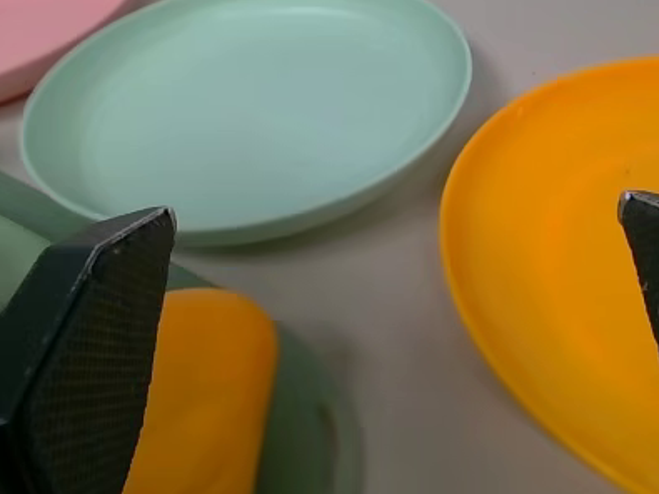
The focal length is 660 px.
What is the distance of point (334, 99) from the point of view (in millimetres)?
281

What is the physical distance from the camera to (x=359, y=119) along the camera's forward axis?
0.265 metres

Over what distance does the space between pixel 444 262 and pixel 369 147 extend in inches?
2.85

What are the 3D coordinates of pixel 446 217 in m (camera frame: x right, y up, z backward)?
(0.036, 0.009, -0.203)

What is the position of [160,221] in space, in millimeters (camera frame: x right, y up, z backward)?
(-25, 4, -96)

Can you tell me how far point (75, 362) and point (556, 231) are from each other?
173mm

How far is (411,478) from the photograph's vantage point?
167 mm

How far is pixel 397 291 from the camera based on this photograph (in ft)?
0.680

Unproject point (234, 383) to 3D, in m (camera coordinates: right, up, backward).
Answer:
(-0.021, -0.030, -0.149)

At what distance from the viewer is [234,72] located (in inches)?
12.20

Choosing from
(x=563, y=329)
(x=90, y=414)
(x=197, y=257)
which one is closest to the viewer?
(x=90, y=414)

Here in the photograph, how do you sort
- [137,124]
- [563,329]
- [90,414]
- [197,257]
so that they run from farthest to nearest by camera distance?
[137,124], [197,257], [563,329], [90,414]

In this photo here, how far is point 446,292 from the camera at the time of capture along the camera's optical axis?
205 millimetres

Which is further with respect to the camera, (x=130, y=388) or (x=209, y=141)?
(x=209, y=141)

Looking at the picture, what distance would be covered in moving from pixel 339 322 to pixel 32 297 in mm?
138

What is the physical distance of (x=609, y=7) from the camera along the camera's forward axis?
1.009 feet

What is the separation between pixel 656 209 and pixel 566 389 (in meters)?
0.092

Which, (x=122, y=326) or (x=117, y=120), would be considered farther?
(x=117, y=120)

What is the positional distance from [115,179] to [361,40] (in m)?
0.131

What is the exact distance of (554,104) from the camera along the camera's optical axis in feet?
0.812

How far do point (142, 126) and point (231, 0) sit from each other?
101 mm

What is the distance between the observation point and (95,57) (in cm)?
31.8

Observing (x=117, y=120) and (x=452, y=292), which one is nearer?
(x=452, y=292)
